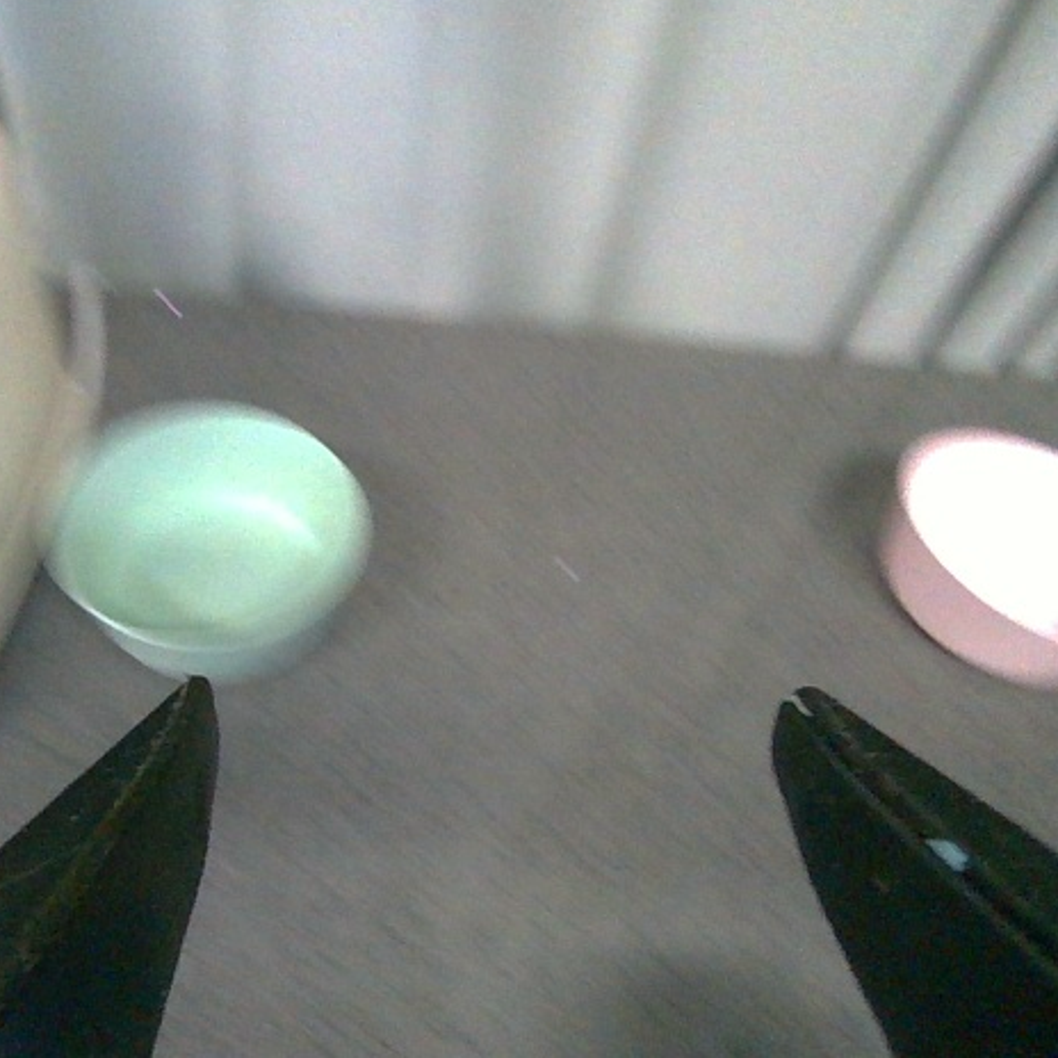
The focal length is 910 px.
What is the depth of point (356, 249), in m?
0.50
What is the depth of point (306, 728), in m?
0.37
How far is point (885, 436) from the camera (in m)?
0.55
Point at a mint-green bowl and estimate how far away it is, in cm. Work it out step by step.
Position in the image: (210, 539)
Edges: (88, 458), (329, 615)
Apparent size = √((329 - 88)² + (615 - 458)²) = 288 px
Physical size ≈ 12.5 cm
Depth = focal length · physical size / apparent size = 910 · 12.5 / 288 = 39.5 cm
